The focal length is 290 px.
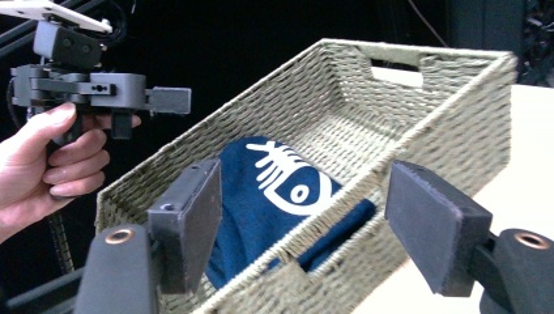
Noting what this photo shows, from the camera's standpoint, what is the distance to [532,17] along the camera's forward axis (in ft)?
3.553

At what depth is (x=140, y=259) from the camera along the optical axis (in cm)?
5.6

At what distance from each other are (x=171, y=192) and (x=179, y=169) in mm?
332

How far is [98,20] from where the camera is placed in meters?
0.763

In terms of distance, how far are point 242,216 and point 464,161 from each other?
0.219 metres

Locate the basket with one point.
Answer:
(418, 123)

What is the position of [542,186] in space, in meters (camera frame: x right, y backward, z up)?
(0.242, -0.256, -0.027)

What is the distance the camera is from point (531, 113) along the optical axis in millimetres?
319

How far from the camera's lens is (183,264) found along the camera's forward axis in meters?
0.069

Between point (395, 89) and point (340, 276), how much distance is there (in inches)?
9.92

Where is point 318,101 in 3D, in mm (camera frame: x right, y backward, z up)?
(67, -458, 89)

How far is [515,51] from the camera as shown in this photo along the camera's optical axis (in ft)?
3.433

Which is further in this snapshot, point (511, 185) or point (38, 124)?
point (511, 185)

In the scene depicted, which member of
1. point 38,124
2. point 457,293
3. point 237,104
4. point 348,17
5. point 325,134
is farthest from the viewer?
point 348,17

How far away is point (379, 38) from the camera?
1.286 m

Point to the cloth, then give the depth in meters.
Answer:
(261, 196), 0.318 meters

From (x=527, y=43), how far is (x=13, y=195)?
1.516 metres

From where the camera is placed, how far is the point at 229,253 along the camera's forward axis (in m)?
0.284

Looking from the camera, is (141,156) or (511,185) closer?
(511,185)
